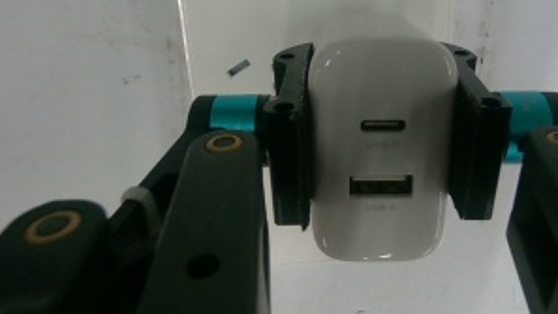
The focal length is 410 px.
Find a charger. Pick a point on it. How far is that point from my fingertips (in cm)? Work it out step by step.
Where the fingertips would meet: pixel (370, 124), depth ≈ 11.2 cm
Charger: pixel (382, 149), depth ≈ 7.0 cm
Ahead = object depth - fingertip depth = 7.0 - 11.2 = -4.2 cm
Right of the fingertips ≈ -0.1 cm
Down from the fingertips ≈ 0.2 cm
Distance = √(ahead² + right² + down²) = √((-4.2)² + (-0.1)² + 0.2²) = 4.2 cm
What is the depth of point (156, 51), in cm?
15.6
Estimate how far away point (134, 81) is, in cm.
15.8
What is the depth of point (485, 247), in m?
0.20
